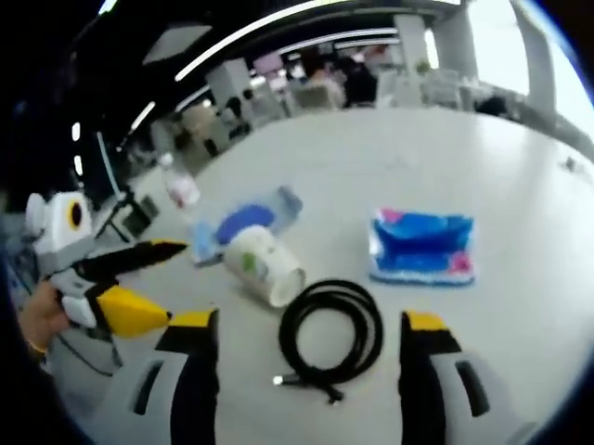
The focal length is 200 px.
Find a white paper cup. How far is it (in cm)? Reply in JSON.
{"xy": [254, 255], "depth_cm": 19.7}
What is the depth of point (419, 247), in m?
0.202
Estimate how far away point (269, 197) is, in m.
0.383
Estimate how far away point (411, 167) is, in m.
0.345
